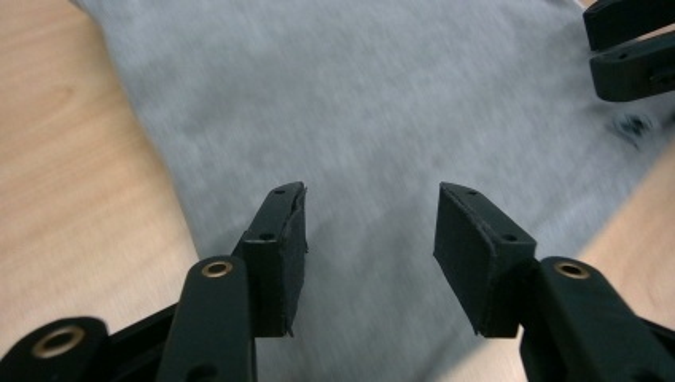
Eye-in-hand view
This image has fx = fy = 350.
the spot at (x=505, y=352) or the spot at (x=67, y=199) farther away = the spot at (x=67, y=199)
estimated depth of the grey cloth located at (x=358, y=104) = 139 millimetres
foreground pick, the spot at (x=164, y=179) vs the spot at (x=233, y=237) = the spot at (x=233, y=237)
farther one between the spot at (x=158, y=116) and the spot at (x=66, y=18) = the spot at (x=66, y=18)
measured distance the spot at (x=505, y=352) to the grey cloth located at (x=358, y=104) = 102 millimetres
range to the spot at (x=86, y=89) = 158 millimetres
